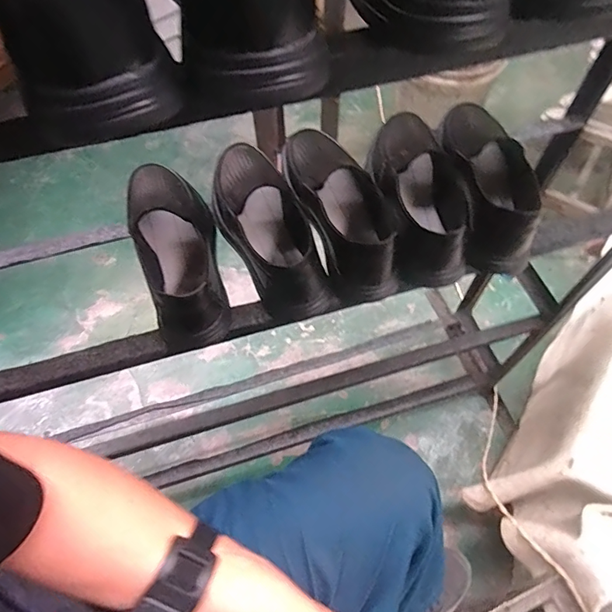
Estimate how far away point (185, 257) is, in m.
0.497
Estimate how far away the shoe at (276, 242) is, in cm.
56.1
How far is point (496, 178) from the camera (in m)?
0.534
